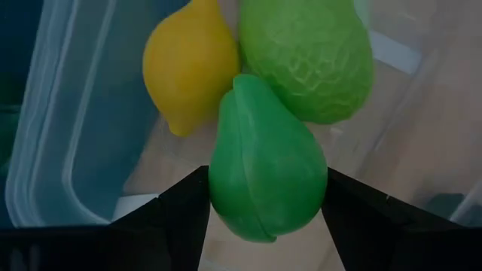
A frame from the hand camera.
Horizontal move in the image needed to bring the yellow lemon toy at pixel column 190, row 64 to the green pear-shaped toy at pixel column 265, row 169: right.
the on-screen vertical direction for getting the yellow lemon toy at pixel column 190, row 64 to the green pear-shaped toy at pixel column 265, row 169 is down
Carrying the light green toy at pixel column 309, row 55 to the yellow lemon toy at pixel column 190, row 64 means a horizontal move to the left in the frame.
